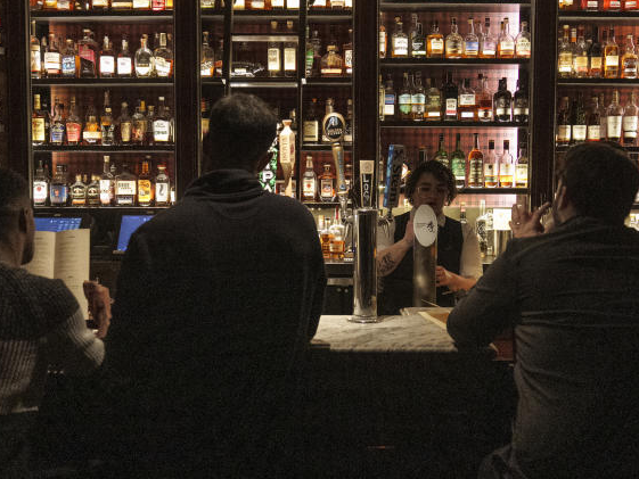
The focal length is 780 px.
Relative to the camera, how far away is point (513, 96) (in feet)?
15.5

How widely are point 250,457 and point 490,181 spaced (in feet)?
11.8

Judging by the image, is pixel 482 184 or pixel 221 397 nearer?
pixel 221 397

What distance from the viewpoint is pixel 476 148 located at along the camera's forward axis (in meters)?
4.90

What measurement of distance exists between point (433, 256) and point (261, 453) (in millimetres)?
1046

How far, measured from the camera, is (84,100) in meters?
4.94

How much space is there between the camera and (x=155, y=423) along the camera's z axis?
1385 millimetres

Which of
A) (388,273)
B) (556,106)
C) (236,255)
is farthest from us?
(556,106)

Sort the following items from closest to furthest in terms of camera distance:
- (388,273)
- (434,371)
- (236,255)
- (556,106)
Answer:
1. (236,255)
2. (434,371)
3. (388,273)
4. (556,106)

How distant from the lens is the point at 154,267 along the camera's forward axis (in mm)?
1344

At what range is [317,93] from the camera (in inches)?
192

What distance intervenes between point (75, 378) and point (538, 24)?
3579mm

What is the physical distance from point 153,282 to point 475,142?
383cm

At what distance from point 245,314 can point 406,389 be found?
717 millimetres

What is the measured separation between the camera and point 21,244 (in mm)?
1602

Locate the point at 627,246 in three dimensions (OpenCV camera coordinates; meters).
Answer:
(0.60, 0.01, 1.51)

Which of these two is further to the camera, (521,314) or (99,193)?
(99,193)

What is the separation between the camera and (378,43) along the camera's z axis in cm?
456

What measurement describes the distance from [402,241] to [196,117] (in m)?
2.47

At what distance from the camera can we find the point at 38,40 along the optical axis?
478cm

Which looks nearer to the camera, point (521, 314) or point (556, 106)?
point (521, 314)

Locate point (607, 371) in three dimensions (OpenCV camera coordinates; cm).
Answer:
(54, 25, 145)

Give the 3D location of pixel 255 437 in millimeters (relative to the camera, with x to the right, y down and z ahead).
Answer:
(-113, 351, 1395)
